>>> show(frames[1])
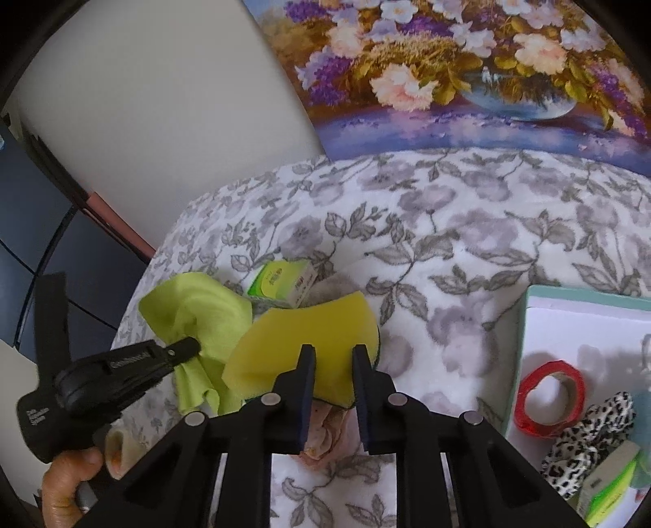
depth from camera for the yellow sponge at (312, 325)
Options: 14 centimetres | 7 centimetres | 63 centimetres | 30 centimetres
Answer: 14 centimetres
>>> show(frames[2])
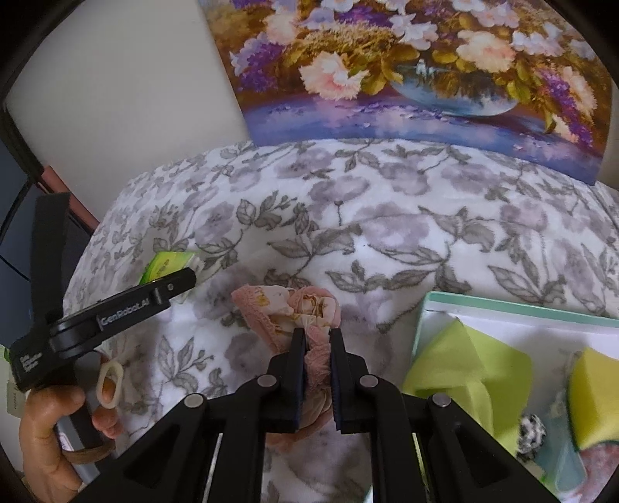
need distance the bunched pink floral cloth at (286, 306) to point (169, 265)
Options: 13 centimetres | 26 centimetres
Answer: 13 centimetres
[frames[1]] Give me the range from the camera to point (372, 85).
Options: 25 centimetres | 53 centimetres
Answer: 25 centimetres
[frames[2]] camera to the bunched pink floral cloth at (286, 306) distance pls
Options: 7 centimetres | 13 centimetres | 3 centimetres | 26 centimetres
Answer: 13 centimetres
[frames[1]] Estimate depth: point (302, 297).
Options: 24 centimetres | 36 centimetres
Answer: 24 centimetres
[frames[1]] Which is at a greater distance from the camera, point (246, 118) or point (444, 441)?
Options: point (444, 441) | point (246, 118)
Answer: point (246, 118)
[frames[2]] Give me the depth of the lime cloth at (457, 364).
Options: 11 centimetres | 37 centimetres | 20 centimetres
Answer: 11 centimetres
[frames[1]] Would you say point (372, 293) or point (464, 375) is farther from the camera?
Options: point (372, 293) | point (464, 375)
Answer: point (372, 293)
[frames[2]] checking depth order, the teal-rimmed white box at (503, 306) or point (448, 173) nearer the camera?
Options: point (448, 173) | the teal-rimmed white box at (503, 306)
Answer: the teal-rimmed white box at (503, 306)
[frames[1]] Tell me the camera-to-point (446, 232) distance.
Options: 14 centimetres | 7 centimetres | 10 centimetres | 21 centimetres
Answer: 21 centimetres
